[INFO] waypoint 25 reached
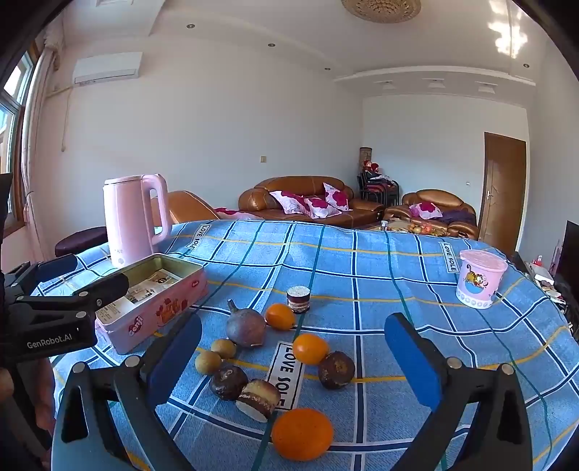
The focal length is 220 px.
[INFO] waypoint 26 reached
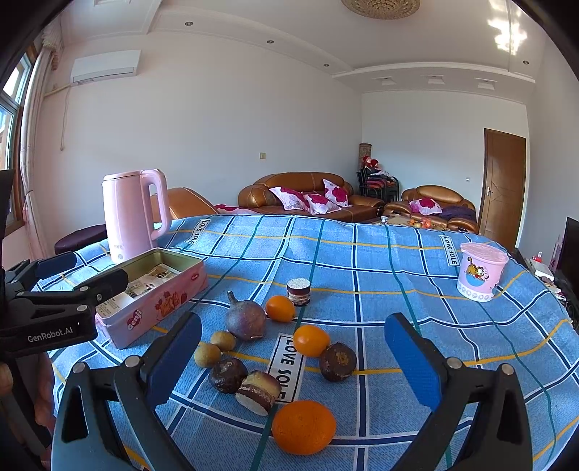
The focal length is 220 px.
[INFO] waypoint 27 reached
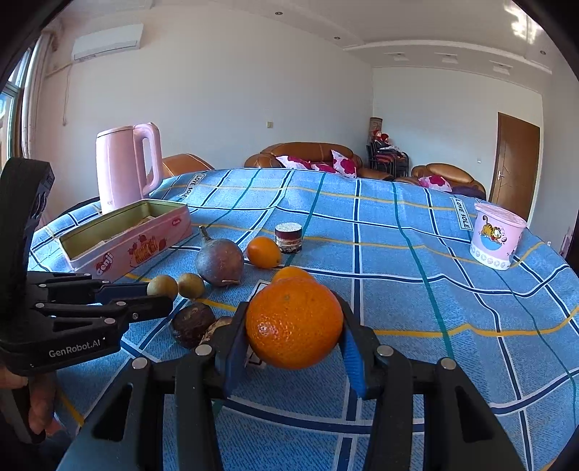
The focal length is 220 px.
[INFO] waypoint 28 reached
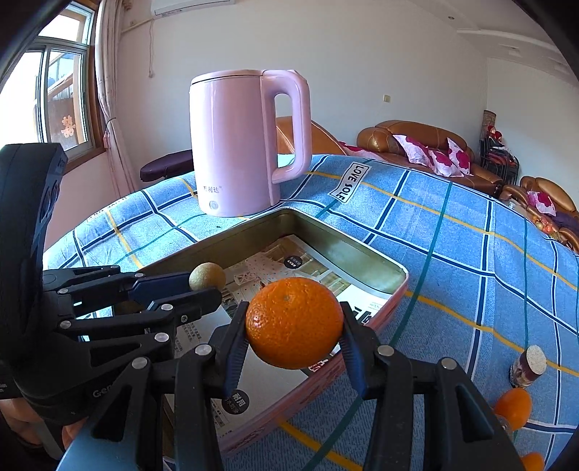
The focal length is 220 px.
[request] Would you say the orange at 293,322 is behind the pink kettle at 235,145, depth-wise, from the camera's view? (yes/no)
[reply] no
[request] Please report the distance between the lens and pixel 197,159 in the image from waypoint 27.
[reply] 124.4 centimeters
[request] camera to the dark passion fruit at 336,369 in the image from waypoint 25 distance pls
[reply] 18.8 centimeters
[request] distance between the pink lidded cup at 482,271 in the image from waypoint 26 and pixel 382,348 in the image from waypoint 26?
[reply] 23.3 centimeters
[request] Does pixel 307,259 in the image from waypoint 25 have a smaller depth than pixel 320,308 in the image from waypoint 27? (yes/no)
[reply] no
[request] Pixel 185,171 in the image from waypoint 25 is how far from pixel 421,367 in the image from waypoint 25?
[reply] 259.9 centimeters
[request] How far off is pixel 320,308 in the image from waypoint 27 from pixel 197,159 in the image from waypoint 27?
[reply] 143.7 centimeters
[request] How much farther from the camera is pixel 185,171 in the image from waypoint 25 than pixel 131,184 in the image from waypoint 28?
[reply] 61.4 centimeters
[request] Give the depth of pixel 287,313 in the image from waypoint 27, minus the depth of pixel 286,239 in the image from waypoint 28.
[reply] -16.7 centimeters
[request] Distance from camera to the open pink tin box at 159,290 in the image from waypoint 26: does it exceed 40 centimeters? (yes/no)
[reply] no
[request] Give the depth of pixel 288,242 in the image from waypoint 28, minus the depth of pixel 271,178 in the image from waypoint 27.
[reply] -22.2 centimeters
